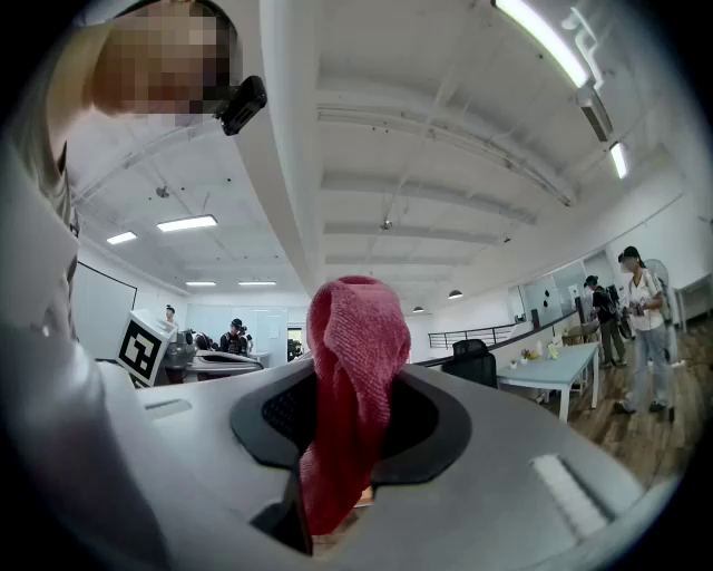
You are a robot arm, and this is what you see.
<question>The point at [368, 232] from the point at [334, 260], distance?
(A) 163 cm (B) 94 cm (C) 286 cm (D) 53 cm</question>
<answer>(A)</answer>
<question>Judging by depth only, is the point at [428, 243] nearer to the viewer than the point at [320, 155]?
(A) No (B) Yes</question>
<answer>(A)</answer>
<question>distance the point at [320, 155] and the point at [468, 172]
(A) 487 cm (B) 955 cm (C) 248 cm</question>
<answer>(C)</answer>
<question>Say the depth of the point at [345, 124].
(A) 88 cm (B) 162 cm (C) 48 cm</question>
<answer>(B)</answer>
<question>From the camera's point of view, is the point at [468, 172] or the point at [334, 260] farther away?
(A) the point at [334, 260] (B) the point at [468, 172]</question>
<answer>(A)</answer>
<question>The point at [368, 232] — depth?
(A) 400 cm (B) 277 cm</question>
<answer>(A)</answer>
